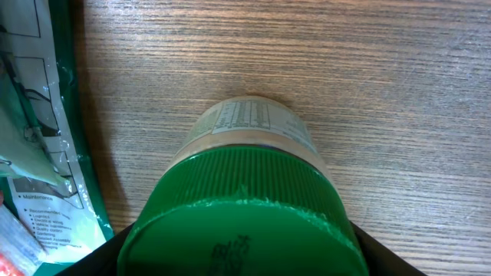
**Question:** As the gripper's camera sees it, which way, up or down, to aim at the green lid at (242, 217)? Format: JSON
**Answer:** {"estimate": "up"}

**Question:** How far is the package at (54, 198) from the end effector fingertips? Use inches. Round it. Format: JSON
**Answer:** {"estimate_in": 5}

